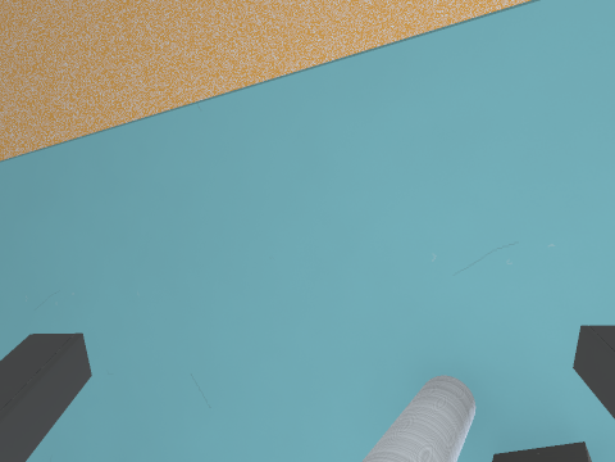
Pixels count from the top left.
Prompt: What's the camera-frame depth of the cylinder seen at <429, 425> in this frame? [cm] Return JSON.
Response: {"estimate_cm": 13.5}

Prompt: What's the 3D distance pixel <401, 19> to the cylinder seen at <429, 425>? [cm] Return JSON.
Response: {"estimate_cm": 115.2}

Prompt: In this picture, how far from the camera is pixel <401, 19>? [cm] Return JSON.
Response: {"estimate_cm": 111.8}

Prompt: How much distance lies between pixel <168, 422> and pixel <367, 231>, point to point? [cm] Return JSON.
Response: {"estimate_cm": 14.8}

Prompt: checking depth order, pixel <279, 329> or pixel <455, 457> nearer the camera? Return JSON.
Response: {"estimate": "pixel <455, 457>"}

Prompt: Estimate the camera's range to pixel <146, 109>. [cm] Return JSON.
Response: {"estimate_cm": 150.1}

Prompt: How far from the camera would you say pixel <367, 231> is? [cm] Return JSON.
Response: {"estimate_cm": 19.7}

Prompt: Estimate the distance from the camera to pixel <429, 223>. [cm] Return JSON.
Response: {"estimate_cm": 18.5}

